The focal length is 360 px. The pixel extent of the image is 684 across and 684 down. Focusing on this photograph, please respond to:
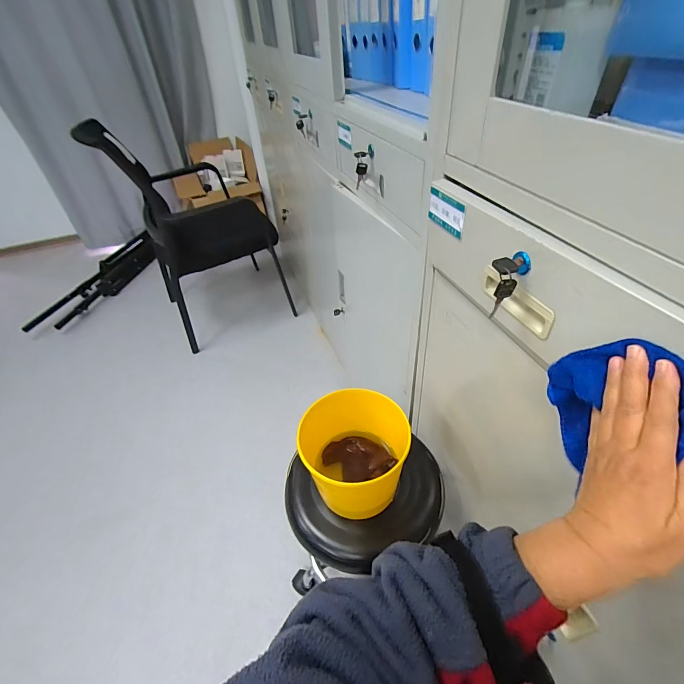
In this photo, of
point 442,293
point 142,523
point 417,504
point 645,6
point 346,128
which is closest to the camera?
point 645,6

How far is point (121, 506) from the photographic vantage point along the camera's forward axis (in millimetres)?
1149

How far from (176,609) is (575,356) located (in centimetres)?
129.2

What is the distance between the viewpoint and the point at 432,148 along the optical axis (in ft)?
1.682

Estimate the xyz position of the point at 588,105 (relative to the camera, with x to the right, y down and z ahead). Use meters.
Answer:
(0.285, -0.274, 0.415)

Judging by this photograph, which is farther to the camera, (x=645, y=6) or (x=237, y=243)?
(x=237, y=243)

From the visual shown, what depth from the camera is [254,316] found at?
1935mm

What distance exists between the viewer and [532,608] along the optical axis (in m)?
0.244

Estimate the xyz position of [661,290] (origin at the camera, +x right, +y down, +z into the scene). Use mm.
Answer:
(242, -39, 271)

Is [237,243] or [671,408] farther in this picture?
[237,243]

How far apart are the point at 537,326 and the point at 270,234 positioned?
1.420m

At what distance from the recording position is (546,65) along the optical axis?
0.398 metres

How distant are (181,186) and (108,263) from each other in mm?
707

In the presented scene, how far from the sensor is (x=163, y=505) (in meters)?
1.190

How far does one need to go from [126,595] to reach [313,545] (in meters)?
0.773

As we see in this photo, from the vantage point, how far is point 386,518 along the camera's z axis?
2.257 feet

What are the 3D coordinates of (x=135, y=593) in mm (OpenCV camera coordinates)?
(-607, 739, 1053)

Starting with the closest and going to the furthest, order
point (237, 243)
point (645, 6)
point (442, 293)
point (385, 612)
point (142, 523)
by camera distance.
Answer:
point (385, 612) < point (645, 6) < point (442, 293) < point (142, 523) < point (237, 243)

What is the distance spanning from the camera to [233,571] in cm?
115.3

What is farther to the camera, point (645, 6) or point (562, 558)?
point (645, 6)

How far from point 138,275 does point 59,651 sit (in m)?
2.176

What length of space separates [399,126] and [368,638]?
649 mm

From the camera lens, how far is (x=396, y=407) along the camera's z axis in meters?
0.647
